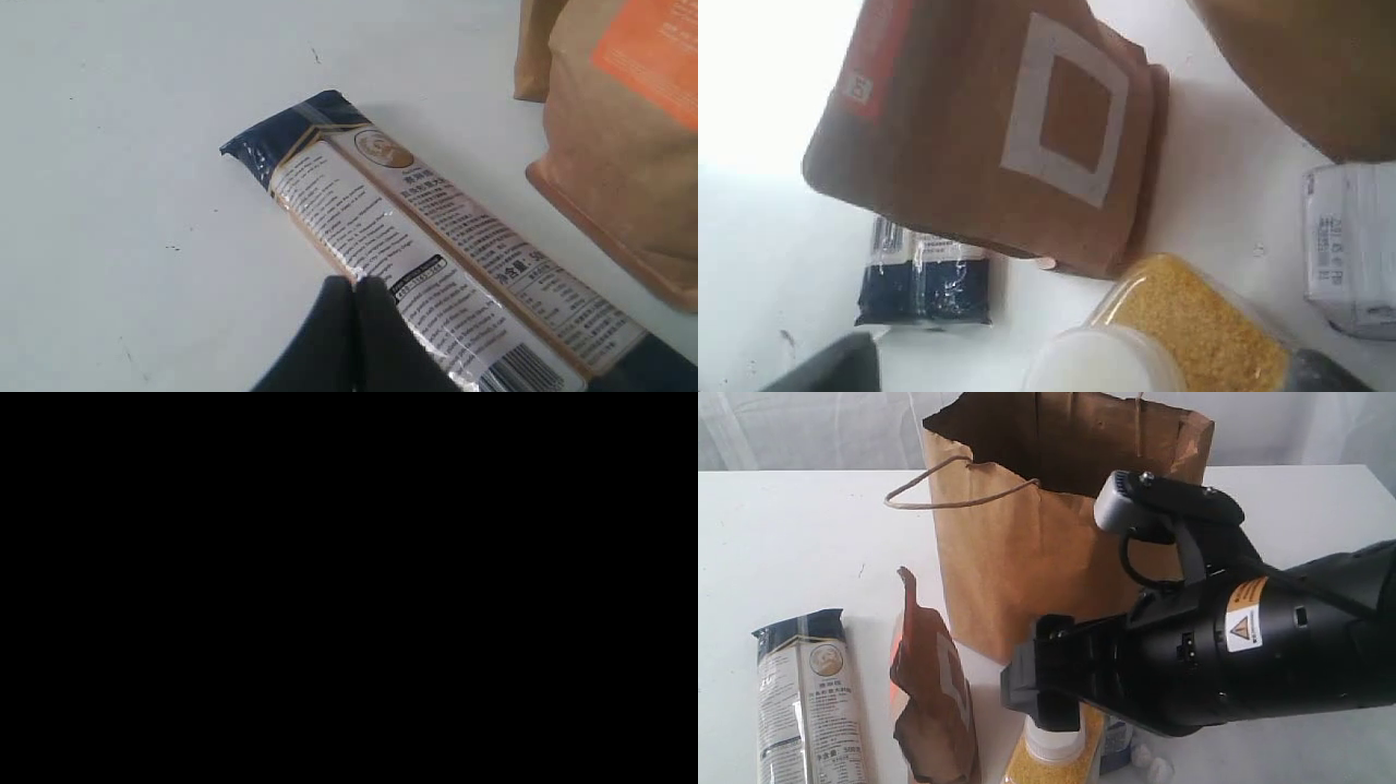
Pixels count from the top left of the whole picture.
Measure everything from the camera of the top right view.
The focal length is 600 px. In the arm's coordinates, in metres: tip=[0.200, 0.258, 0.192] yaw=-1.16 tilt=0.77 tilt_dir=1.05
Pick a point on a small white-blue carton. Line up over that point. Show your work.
Small white-blue carton: at (1381, 245)
Going straight down, the gripper lands at: (1129, 382)
Error right in the picture ≈ 0.052 m
Error up in the picture ≈ 0.039 m
Picture right, in the arm's axes = (cos(yaw), sin(yaw)) = (cos(-1.16), sin(-1.16)) = (0.399, -0.917)
Picture up, in the arm's axes = (-sin(yaw), cos(yaw)) = (0.917, 0.399)
Move = error right × picture right + error up × picture up = 0.052 × (0.399, -0.917) + 0.039 × (0.917, 0.399) = (0.057, -0.032) m
New position = tip + move = (0.200, 0.258) + (0.057, -0.032) = (0.257, 0.226) m
Distance to move = √(0.057² + (-0.032)²) = 0.065 m
Lined up already (within 0.02 m)? 0.065 ≥ 0.02, so no
